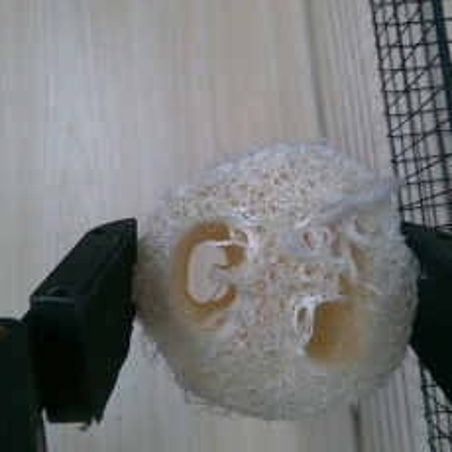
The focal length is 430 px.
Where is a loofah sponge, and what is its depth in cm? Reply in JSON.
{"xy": [278, 270], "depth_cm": 8.3}
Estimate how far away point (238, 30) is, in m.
0.245
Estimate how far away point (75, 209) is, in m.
0.239
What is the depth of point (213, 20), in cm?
24.7
